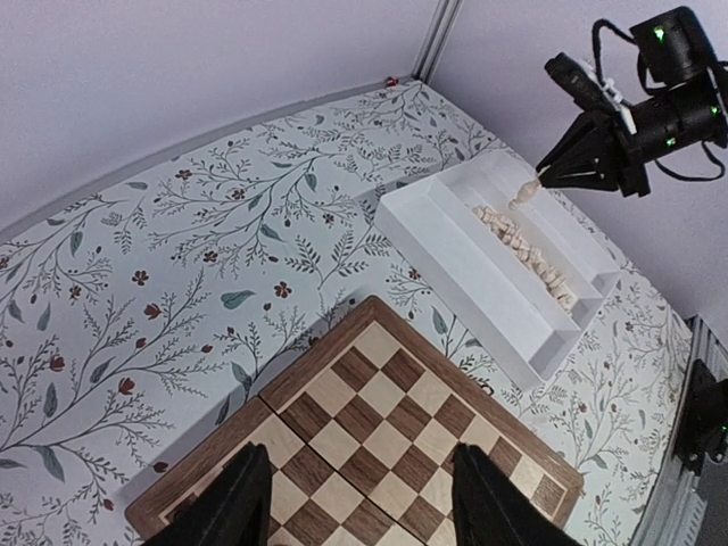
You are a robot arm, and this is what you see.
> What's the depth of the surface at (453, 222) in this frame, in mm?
About 476 millimetres.
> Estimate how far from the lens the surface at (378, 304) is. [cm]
Looks like 35.6 centimetres.
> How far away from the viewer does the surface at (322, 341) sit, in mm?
About 321 millimetres.
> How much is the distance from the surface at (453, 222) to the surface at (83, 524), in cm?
The distance is about 50.2 centimetres.
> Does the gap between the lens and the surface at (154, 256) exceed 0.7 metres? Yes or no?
No.
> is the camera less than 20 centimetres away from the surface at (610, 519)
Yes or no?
No.
